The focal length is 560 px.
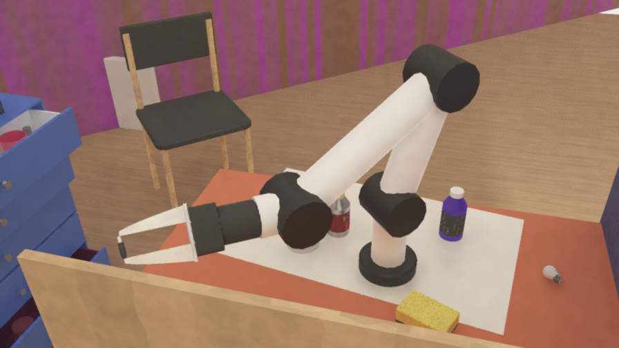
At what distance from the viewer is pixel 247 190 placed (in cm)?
152.6

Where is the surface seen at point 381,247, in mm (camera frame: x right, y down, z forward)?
(151, 155, 1190)

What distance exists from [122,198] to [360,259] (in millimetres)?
1922

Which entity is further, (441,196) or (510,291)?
(441,196)

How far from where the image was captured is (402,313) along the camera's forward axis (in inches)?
43.66

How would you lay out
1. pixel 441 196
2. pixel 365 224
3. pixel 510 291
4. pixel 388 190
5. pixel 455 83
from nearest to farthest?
1. pixel 455 83
2. pixel 388 190
3. pixel 510 291
4. pixel 365 224
5. pixel 441 196

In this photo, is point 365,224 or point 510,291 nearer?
point 510,291

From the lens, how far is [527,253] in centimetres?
129.6

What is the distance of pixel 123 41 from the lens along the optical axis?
2476mm

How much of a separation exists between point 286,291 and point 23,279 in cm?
125.4

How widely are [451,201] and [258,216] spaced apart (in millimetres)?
531

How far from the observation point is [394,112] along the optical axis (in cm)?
100.2

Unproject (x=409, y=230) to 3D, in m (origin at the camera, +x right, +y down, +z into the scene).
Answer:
(0.203, 0.115, 1.149)

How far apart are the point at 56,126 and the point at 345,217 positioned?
1107 millimetres

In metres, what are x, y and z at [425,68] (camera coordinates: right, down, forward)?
(0.210, -0.191, 1.022)

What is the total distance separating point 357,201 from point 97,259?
1272 mm

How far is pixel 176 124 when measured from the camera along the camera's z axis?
2518mm

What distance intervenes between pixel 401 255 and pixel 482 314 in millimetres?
201

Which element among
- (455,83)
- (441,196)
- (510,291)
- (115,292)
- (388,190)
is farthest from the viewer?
(441,196)

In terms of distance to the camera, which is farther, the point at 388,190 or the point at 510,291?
the point at 510,291

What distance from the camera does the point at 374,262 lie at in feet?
4.027

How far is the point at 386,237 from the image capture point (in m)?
1.169

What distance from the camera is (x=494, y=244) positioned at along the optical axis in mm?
1324
